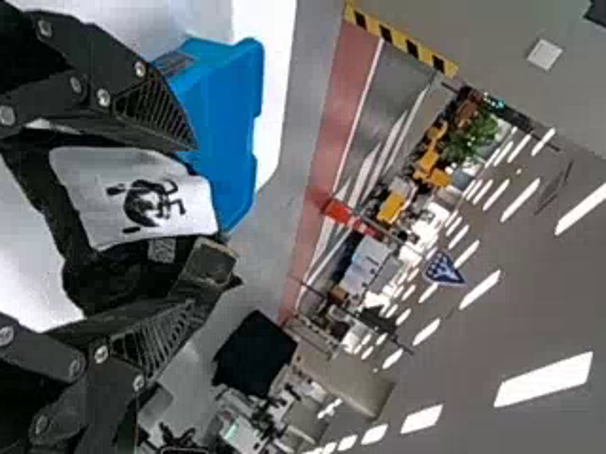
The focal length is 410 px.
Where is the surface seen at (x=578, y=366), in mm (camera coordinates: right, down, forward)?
(2023, 1026, 2862)

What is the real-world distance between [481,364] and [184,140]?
15.645 feet

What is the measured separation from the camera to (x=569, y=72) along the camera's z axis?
1.999 meters

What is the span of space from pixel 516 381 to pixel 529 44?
9.333 ft

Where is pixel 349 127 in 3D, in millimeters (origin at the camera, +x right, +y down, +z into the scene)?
(479, -1018, 4172)

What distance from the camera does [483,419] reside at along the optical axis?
11.776 feet

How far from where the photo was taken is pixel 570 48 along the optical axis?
192.4cm

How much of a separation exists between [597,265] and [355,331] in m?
5.190

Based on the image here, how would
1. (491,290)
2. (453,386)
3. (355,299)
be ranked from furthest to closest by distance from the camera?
(355,299) → (491,290) → (453,386)

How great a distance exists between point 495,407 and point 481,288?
2.273 meters

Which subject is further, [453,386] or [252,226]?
[453,386]

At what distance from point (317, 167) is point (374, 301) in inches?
203.02

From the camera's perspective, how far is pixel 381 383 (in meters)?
6.917

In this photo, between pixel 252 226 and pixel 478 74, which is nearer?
pixel 478 74

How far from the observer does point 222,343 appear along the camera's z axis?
189.37 inches

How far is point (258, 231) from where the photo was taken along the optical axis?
3626 millimetres

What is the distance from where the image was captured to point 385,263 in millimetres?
8316

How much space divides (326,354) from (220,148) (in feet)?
23.487

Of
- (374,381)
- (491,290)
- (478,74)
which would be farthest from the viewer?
(374,381)

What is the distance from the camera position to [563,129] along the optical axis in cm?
219.8

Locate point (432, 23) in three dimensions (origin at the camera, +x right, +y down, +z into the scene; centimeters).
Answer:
(73.1, -114.8, 224.8)

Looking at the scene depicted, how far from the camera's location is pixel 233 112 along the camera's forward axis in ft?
1.730

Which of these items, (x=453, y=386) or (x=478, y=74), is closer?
(x=478, y=74)
